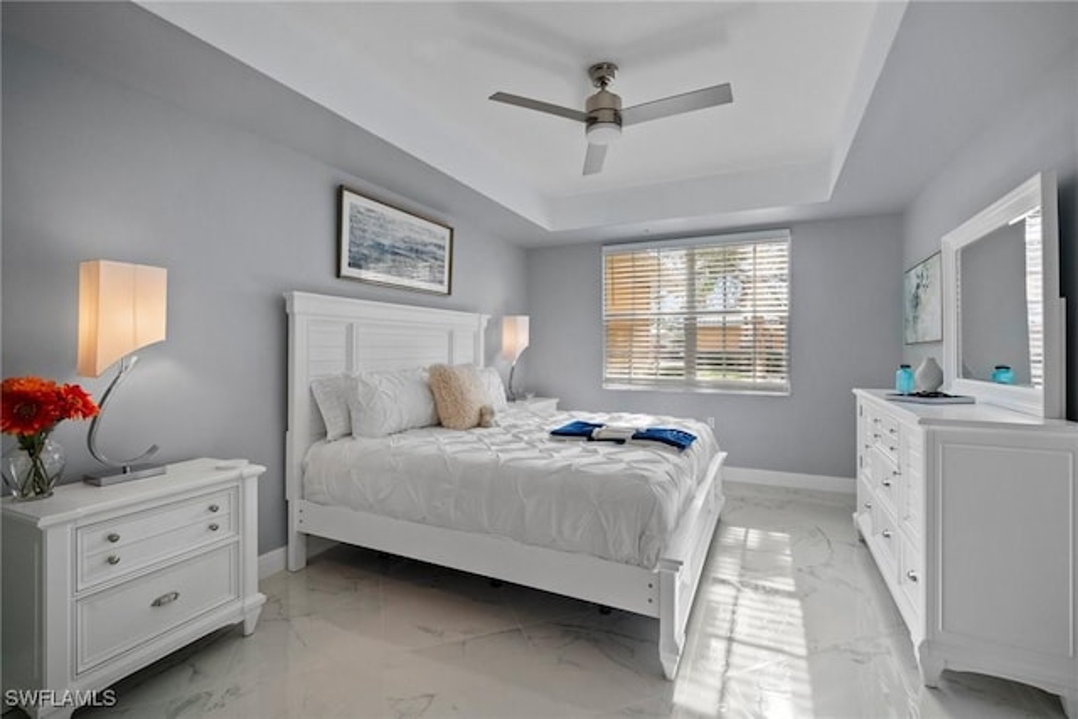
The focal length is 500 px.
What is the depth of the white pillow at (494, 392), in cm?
381.4
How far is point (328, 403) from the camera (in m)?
2.94
